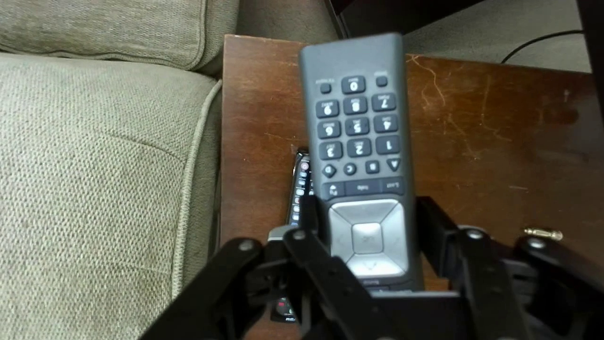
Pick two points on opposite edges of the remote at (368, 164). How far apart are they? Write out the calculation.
Real size ≈ 4.5 cm
Edge pixels: (313, 169), (411, 161)
Apparent size = √((411 − 313)² + (169 − 161)²) = 98 px
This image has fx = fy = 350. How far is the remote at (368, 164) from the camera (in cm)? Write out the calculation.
Distance from the camera = focal length × real size ÷ apparent size = 350 × 4.5 ÷ 98 = 16.1 cm
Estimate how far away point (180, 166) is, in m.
0.31
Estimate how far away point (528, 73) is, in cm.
44.4
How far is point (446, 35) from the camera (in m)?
1.04
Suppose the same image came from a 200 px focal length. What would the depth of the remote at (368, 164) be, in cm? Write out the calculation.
Distance from the camera = focal length × real size ÷ apparent size = 200 × 4.5 ÷ 98 = 9.2 cm
